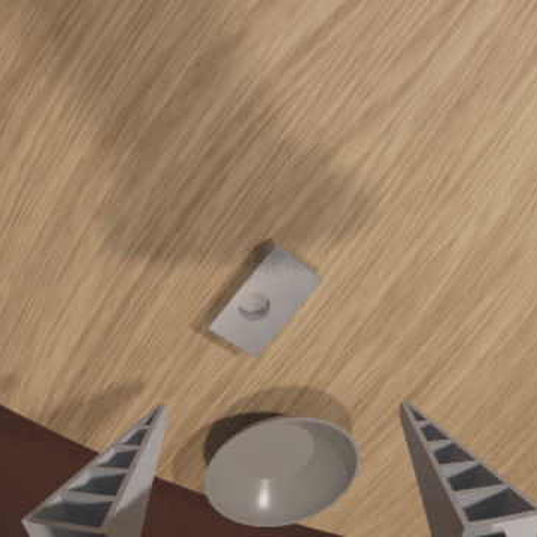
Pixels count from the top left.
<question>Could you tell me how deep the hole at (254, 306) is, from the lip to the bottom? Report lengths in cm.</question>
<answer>1 cm</answer>
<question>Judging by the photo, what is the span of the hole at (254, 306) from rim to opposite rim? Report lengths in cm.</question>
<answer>2 cm</answer>
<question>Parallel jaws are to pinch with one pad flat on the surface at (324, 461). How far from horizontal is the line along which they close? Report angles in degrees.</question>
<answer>49°</answer>
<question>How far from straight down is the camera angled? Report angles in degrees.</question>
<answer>24°</answer>
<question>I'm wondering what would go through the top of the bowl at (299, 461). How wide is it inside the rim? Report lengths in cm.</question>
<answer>11 cm</answer>
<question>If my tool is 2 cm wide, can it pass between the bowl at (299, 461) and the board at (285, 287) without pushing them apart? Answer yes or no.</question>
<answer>yes</answer>
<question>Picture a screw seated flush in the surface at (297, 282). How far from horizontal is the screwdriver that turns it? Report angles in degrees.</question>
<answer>90°</answer>
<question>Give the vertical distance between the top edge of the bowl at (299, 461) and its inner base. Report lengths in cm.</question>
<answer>3 cm</answer>
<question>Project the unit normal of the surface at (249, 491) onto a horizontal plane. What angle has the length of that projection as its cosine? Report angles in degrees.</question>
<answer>48°</answer>
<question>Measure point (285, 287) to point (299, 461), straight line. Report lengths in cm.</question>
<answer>16 cm</answer>
